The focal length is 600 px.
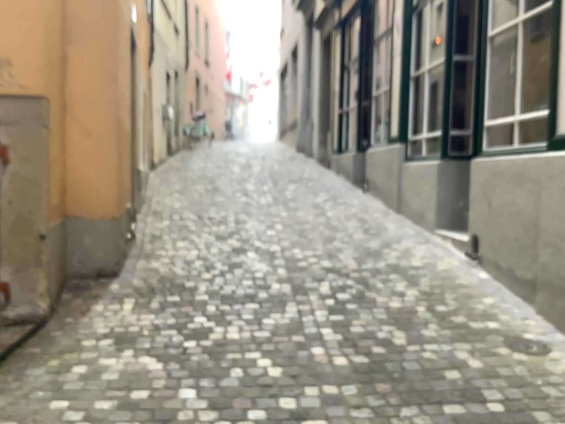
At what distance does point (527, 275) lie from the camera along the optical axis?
413cm

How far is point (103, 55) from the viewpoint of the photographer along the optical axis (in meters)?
4.57

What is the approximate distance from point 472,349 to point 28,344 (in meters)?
2.50

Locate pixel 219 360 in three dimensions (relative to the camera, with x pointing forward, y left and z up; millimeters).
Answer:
(3222, 335, -797)

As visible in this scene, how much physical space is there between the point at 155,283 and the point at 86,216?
745mm

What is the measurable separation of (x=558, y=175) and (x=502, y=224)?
3.05ft

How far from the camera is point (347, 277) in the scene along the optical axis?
4680 millimetres

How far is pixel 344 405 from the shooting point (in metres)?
2.80

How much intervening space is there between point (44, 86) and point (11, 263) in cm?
112

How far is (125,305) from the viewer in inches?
160

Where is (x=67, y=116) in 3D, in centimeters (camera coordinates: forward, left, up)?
(452, 160, 71)

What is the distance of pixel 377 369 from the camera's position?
3.17 m

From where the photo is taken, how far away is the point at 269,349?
3.38 metres

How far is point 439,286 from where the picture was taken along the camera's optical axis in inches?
177

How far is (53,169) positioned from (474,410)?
3004 millimetres

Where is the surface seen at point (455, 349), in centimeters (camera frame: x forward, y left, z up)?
(341, -99, -79)

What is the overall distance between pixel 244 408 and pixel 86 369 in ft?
2.89

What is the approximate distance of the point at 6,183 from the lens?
375 centimetres
